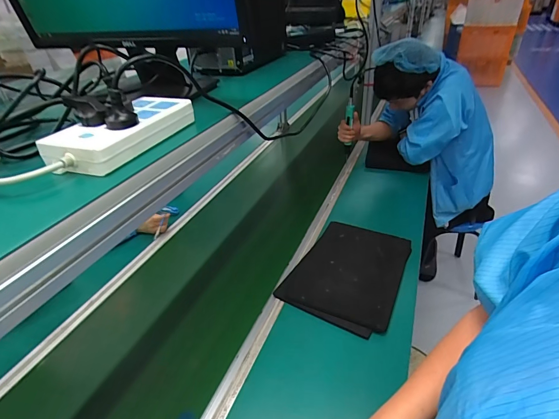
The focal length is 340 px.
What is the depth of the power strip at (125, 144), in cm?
44.9
